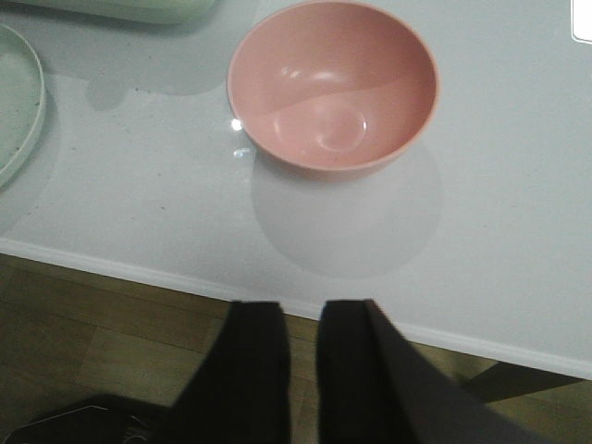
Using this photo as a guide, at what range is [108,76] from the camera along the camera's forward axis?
0.37m

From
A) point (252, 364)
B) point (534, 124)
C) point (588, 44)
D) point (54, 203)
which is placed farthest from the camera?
point (588, 44)

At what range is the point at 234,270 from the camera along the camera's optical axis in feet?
0.99

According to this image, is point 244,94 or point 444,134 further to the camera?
point 444,134

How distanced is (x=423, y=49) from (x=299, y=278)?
6.79 inches

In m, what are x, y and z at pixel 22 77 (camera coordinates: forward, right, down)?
(0.358, -0.211, -0.104)

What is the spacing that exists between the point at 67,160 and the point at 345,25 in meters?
0.23

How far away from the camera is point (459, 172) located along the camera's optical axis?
329 mm

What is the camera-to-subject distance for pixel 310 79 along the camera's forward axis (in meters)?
0.35

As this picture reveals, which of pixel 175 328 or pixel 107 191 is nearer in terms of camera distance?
pixel 107 191

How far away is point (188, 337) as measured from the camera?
105.7cm

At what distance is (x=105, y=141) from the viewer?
34.2cm

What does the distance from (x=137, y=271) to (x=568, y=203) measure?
11.75 inches

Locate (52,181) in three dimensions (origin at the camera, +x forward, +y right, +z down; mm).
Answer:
(329, -173, -21)

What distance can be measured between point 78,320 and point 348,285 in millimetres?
973

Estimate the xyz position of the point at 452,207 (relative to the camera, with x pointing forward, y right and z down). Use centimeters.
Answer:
(31.8, 11.1, -0.3)

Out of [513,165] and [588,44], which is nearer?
[513,165]

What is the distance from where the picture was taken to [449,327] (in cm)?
28.6

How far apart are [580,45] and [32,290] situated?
1.18 m

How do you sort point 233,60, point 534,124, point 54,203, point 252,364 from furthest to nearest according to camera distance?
point 534,124 → point 54,203 → point 233,60 → point 252,364

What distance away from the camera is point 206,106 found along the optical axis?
1.164 ft

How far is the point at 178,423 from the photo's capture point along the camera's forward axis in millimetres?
69

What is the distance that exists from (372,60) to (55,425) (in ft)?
3.05
